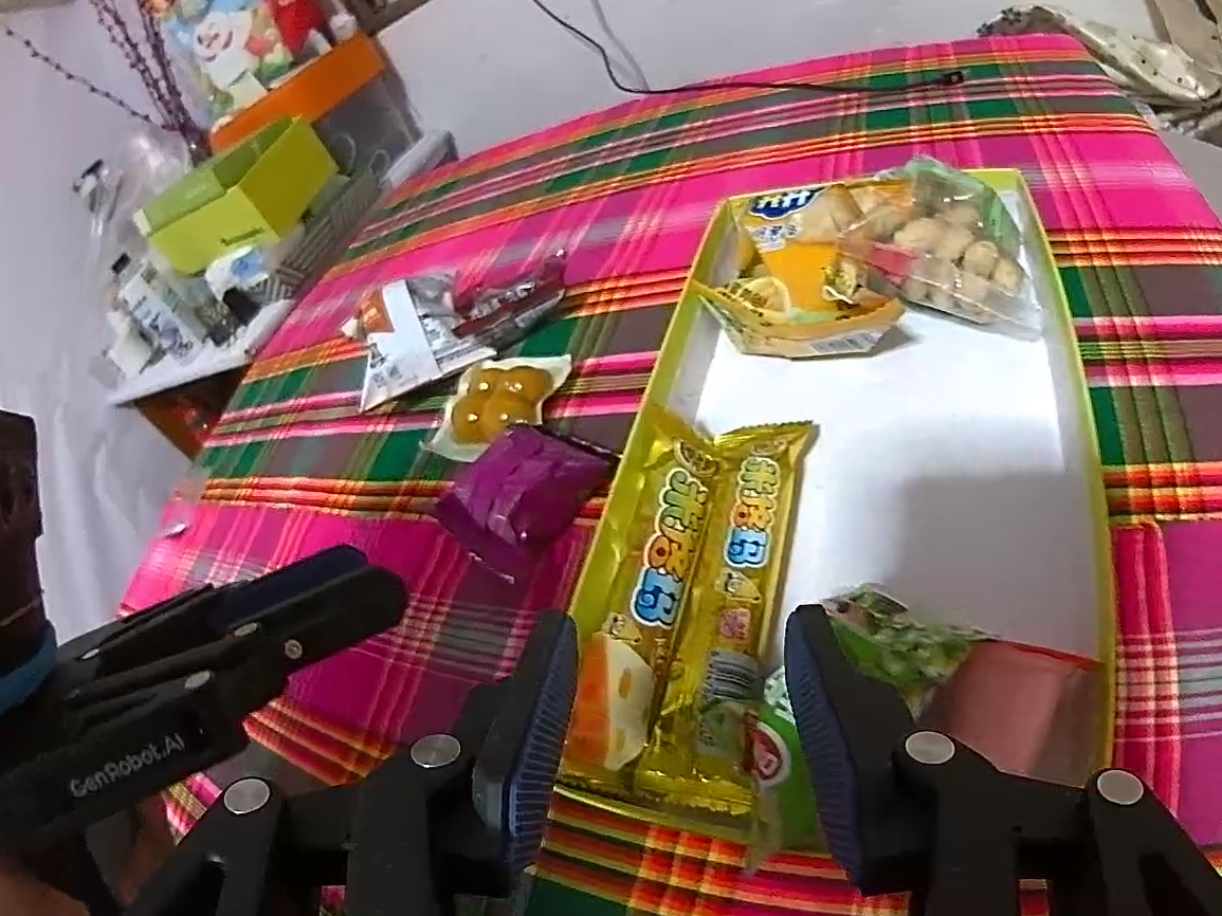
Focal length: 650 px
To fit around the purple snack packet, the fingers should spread 0.060 metres.
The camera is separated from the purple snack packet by 0.242 metres.
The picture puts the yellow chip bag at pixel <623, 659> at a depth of 0.184 metres.
